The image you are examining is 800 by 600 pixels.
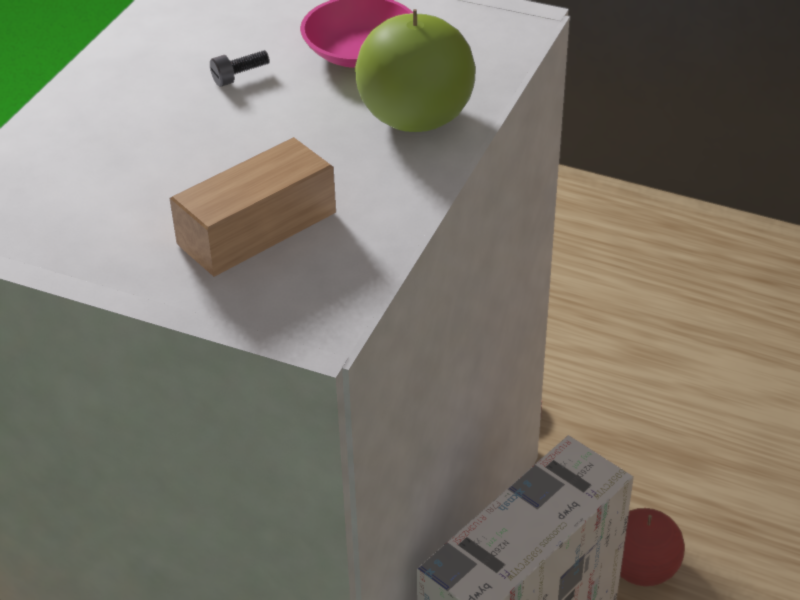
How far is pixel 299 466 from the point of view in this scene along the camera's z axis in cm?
79.8

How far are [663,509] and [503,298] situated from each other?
0.33 meters

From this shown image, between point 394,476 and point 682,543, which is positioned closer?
point 394,476

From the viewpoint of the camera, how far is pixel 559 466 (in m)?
1.01

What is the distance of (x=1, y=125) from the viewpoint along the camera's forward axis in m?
2.80

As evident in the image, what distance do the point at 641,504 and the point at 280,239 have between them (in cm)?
55.7

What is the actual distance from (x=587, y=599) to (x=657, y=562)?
0.404 ft

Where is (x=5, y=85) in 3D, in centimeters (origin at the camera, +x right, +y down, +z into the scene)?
(-78.9, -42.9, 290.3)

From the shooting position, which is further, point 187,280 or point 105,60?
point 105,60

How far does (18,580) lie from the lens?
101.9 centimetres

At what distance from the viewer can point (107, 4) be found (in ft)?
10.25

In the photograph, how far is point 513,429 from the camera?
3.815 feet

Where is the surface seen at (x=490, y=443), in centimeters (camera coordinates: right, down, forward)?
(6.8, 10.8, 109.7)

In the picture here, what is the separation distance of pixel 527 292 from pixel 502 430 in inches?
4.56

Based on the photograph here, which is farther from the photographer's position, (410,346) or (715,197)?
(715,197)

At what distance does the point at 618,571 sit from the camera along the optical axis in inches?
42.15

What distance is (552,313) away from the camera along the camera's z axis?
1429 mm
